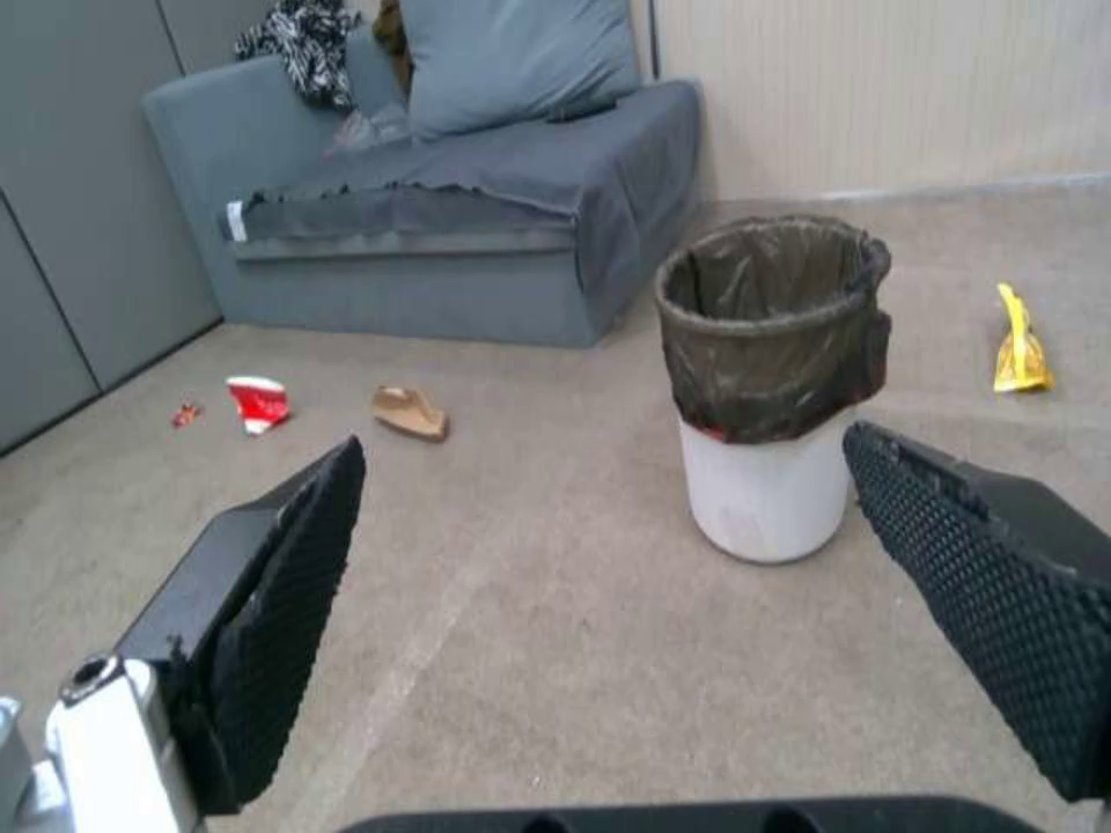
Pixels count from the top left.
the trash bin width estimate	22 centimeters
straight-line distance the yellow wrapper seen at <1020, 368> to the trash bin seen at <735, 345>	55 centimeters
camera proximity the yellow wrapper vs the trash bin	The trash bin
